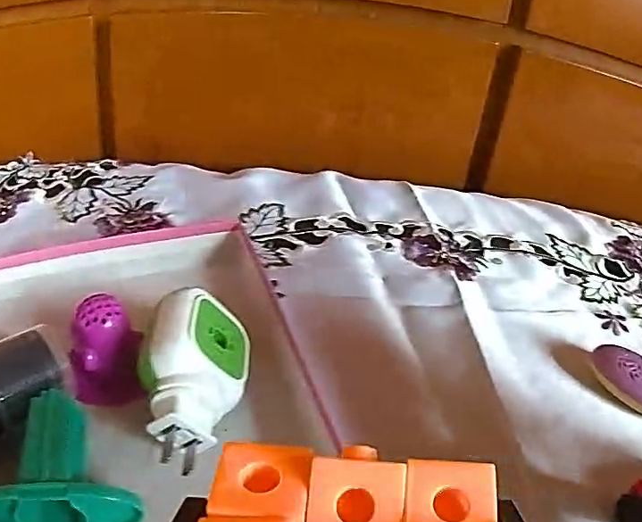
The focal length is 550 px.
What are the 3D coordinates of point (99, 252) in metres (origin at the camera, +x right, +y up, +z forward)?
(-0.141, 0.010, 0.332)

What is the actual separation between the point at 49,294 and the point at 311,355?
0.17m

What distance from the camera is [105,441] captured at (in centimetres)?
24.0

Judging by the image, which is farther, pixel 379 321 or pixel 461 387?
pixel 379 321

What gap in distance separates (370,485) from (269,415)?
0.559 ft

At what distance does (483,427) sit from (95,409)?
8.10 inches

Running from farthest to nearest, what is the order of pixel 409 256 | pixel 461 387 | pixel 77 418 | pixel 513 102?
pixel 513 102 > pixel 409 256 > pixel 461 387 > pixel 77 418

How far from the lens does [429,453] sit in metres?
0.26

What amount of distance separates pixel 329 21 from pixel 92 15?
221 millimetres

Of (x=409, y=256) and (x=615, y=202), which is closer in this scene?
(x=409, y=256)

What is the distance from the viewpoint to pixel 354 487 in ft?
0.32

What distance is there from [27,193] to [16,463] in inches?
11.18

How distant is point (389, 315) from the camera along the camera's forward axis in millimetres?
346

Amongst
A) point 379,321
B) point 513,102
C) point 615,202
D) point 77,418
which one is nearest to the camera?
point 77,418

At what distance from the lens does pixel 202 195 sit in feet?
1.47

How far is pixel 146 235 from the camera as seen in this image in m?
0.34

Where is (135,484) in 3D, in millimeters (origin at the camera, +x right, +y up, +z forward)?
(-85, -97, 222)

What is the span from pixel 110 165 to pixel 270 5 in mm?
207

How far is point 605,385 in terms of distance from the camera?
0.31 metres

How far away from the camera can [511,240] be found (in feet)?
1.48

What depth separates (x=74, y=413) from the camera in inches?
8.67

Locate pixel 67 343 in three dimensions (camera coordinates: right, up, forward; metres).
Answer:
(-0.146, -0.042, 0.290)

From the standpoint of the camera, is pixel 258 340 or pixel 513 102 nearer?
pixel 258 340
